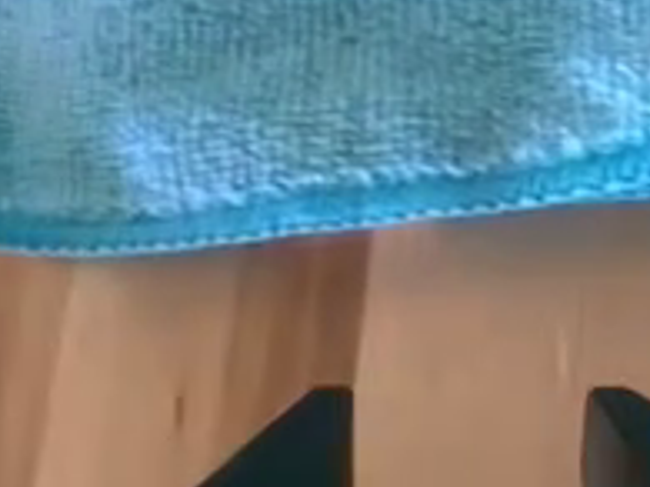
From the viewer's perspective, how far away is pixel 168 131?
148mm

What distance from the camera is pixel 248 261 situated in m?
0.149

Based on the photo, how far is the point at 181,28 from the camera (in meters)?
0.152

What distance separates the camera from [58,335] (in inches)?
6.08

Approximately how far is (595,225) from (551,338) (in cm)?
1.5

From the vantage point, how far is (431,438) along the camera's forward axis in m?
0.136

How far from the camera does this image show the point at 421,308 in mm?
140

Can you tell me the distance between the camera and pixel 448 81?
136 mm

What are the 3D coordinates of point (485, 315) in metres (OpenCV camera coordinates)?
(0.021, 0.009, 0.137)

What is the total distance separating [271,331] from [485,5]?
5.1 cm

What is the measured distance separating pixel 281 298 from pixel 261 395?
1.3cm

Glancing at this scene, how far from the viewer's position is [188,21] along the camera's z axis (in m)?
0.152

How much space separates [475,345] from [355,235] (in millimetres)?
22

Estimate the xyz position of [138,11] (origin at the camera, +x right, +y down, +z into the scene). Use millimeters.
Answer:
(-26, -33, 155)

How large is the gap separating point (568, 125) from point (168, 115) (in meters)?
0.054

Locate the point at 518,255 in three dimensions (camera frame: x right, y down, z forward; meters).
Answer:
(0.025, 0.001, 0.138)

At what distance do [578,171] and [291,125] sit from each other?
0.126 ft

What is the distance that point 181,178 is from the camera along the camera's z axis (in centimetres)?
14.6
